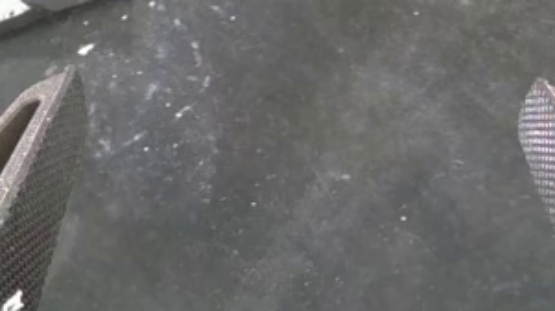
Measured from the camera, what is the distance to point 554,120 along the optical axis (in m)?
0.11

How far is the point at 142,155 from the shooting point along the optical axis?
0.28 meters

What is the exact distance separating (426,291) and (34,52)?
215mm

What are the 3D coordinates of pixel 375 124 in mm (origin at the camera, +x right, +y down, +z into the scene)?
(42, -14, 261)

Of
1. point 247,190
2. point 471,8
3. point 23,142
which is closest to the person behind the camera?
point 23,142

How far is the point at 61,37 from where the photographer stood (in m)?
0.28

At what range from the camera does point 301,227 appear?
0.27 metres

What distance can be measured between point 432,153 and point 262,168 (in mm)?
74

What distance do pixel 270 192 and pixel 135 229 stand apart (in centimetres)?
6.8

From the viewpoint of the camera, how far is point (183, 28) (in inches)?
10.73

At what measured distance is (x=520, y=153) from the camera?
0.25 m

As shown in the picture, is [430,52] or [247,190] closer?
[430,52]

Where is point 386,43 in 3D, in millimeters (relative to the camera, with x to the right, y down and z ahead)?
(47, -48, 257)

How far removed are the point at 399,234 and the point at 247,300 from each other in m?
0.07

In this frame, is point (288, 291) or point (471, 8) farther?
point (288, 291)

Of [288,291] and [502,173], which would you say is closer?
[502,173]

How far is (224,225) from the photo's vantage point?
278mm

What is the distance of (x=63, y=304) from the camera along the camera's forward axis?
295mm

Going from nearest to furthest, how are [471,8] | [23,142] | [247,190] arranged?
[23,142], [471,8], [247,190]

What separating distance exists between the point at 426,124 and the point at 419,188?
0.03 metres

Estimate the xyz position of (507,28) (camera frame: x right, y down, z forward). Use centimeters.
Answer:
(9.5, -5.3, 24.7)

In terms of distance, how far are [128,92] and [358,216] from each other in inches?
4.76

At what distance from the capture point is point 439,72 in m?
0.25
